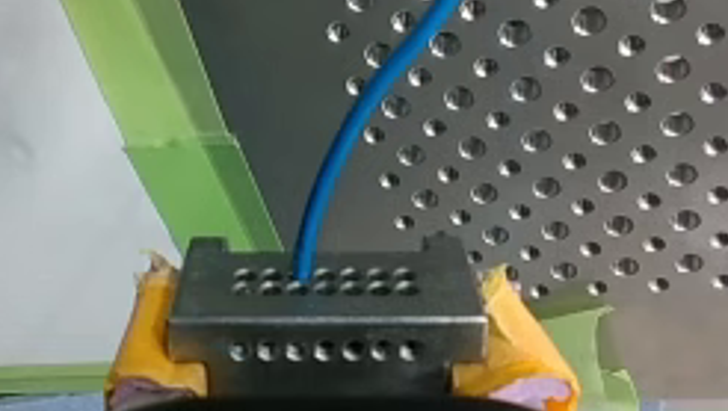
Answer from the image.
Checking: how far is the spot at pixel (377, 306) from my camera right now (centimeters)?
~11.4 centimeters
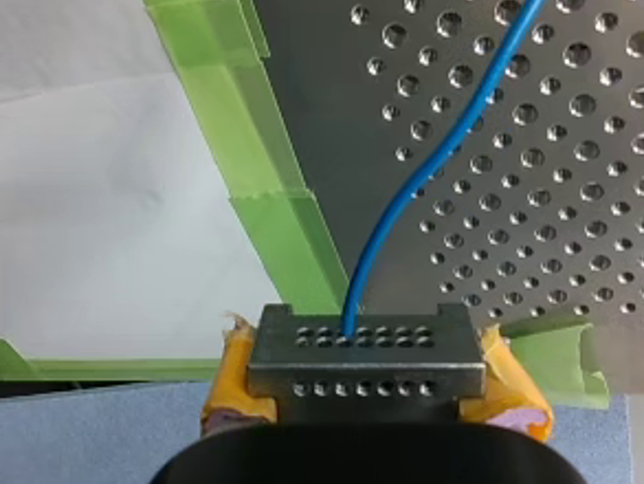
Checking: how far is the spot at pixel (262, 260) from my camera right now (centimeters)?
~34.6 centimeters
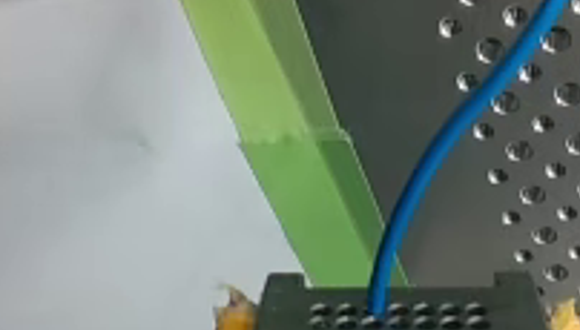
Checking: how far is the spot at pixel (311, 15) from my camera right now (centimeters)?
~27.5 centimeters
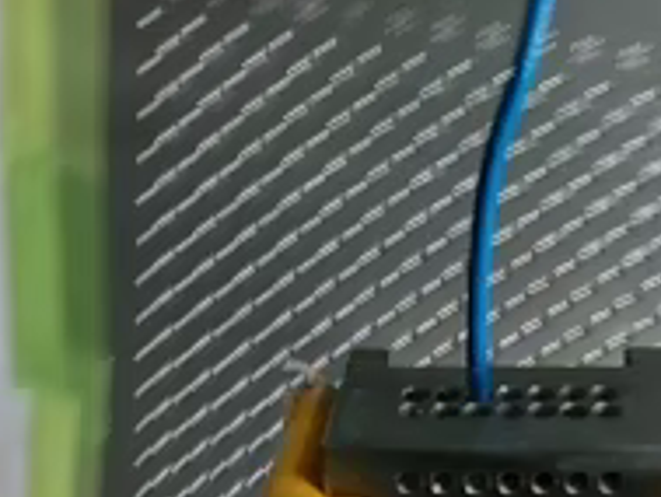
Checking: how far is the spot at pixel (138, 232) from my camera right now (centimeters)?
~52.4 centimeters
